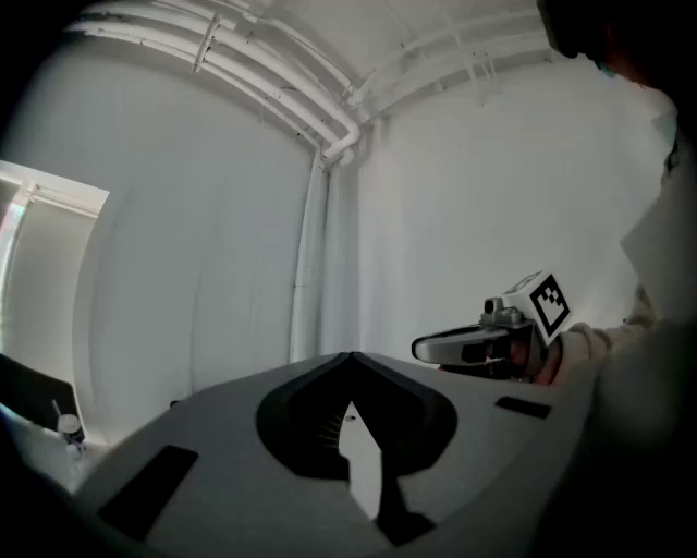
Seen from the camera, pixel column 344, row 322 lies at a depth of 1.23m.
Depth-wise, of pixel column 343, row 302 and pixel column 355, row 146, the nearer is pixel column 343, row 302.
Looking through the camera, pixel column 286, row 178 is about 1.04m away.
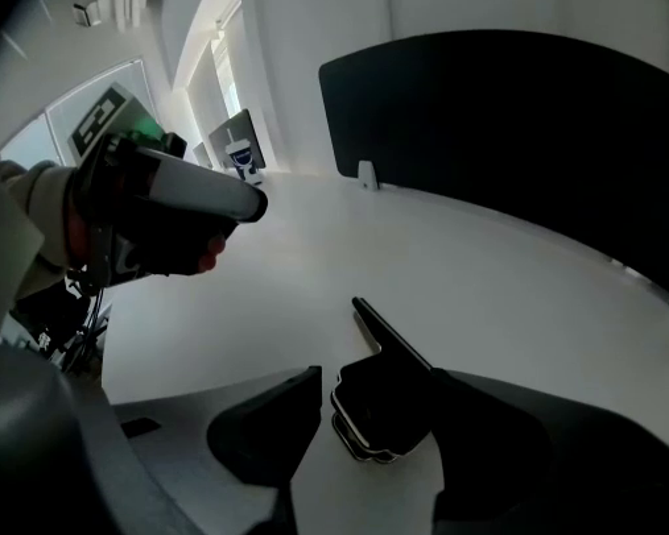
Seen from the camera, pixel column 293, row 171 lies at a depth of 0.74m.
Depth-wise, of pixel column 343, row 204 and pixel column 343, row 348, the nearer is pixel column 343, row 348.
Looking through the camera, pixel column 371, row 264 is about 0.24m away.
